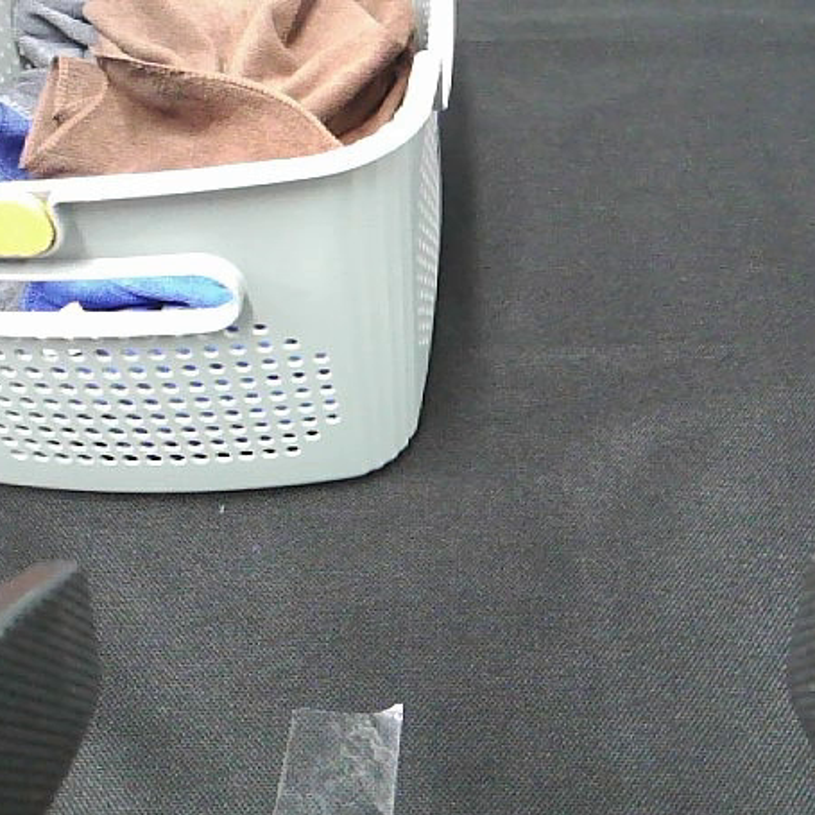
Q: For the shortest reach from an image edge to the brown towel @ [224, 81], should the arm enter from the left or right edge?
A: left
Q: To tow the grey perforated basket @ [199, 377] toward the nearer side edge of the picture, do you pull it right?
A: no
